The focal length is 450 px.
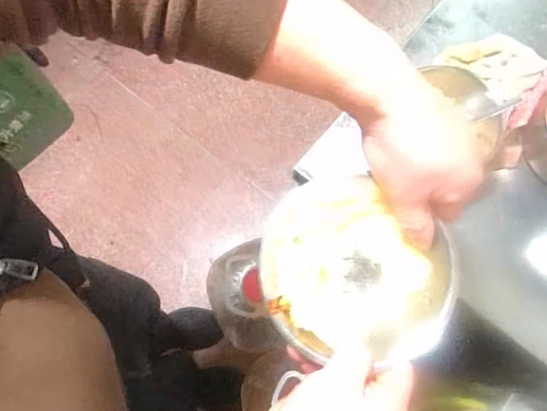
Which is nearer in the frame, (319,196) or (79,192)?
(319,196)

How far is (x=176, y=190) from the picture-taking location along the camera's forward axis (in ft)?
4.812

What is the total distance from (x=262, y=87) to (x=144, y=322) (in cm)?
95.1

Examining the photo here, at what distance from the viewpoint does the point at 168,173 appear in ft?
4.848

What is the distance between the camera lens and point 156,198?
1467 millimetres

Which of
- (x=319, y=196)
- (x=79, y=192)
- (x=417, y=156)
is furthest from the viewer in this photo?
(x=79, y=192)

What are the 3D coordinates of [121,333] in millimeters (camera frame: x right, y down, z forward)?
(-268, 226, 796)

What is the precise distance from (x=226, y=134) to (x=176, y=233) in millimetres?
368

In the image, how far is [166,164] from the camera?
148.1cm

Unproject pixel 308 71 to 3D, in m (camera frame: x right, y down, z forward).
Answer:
(0.022, -0.082, 0.277)

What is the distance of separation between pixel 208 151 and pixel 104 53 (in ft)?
1.605

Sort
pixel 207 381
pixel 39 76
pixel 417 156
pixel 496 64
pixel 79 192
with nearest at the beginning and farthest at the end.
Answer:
pixel 417 156
pixel 496 64
pixel 207 381
pixel 39 76
pixel 79 192

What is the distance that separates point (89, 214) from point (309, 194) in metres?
1.278

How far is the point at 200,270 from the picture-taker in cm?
138.7

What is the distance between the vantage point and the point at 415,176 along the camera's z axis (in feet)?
1.008

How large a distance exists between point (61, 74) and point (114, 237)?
599mm

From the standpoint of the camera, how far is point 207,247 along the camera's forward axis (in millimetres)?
1416

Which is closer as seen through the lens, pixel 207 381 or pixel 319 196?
pixel 319 196

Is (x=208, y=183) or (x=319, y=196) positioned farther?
(x=208, y=183)

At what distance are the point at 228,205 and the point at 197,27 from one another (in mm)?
1232

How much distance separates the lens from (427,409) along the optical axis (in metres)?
0.751

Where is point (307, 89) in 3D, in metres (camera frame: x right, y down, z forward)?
(0.022, -0.074, 0.288)

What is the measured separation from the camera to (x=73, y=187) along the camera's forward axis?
4.877 feet
